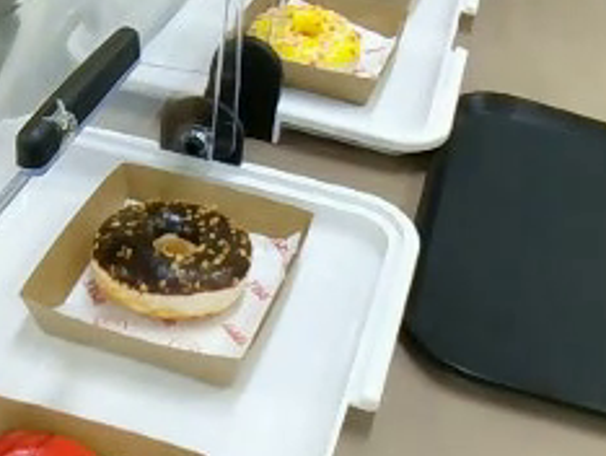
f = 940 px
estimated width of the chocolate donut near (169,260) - 94 mm
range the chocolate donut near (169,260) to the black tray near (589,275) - 321 mm
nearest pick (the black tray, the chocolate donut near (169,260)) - The chocolate donut
